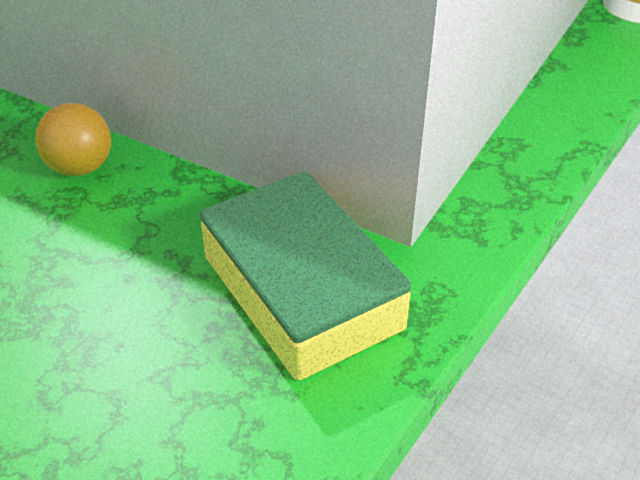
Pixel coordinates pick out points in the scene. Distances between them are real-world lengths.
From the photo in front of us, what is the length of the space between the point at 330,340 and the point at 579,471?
93.0 centimetres

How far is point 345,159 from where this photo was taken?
0.466 metres

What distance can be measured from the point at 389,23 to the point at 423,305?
14.5cm

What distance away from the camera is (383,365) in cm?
42.3

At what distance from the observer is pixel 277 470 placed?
381 mm

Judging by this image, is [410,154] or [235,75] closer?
[410,154]

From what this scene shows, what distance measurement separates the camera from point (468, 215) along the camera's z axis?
0.501 metres

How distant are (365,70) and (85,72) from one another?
20.2cm

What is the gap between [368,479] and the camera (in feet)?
1.244

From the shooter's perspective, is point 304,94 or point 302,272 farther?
point 304,94

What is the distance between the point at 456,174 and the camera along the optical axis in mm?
514

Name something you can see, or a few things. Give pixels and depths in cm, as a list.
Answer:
- ball [73,139]: 49.5 cm

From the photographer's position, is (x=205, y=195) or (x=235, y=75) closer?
(x=235, y=75)

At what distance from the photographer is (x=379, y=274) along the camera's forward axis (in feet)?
1.376

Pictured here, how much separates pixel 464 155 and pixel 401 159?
3.23 inches

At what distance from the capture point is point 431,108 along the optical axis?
425 mm

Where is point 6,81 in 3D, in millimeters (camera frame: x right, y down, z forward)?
(-210, -106, 584)

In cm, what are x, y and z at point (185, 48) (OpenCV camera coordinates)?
(-7.4, -10.5, 47.7)
